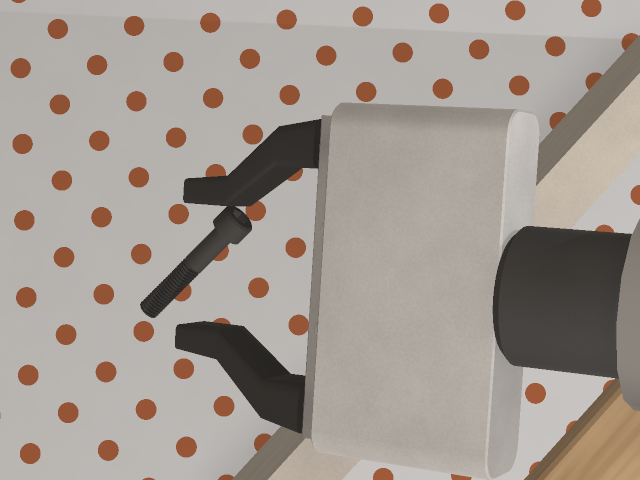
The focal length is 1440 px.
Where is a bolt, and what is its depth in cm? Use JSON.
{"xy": [223, 234], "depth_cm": 51.1}
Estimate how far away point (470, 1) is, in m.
1.373
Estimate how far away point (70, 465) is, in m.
1.338
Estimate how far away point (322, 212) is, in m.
0.489
